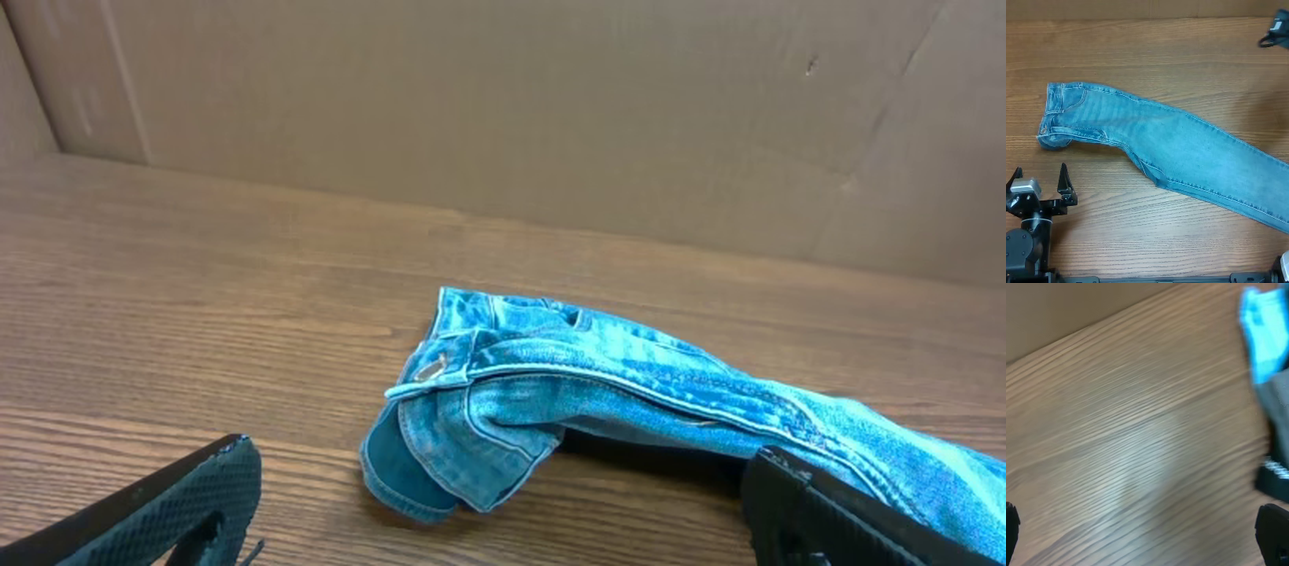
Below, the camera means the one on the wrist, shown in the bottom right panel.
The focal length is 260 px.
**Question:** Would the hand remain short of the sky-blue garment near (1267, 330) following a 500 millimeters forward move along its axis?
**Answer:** no

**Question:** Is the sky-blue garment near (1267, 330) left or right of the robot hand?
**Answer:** Right, judging by the image.

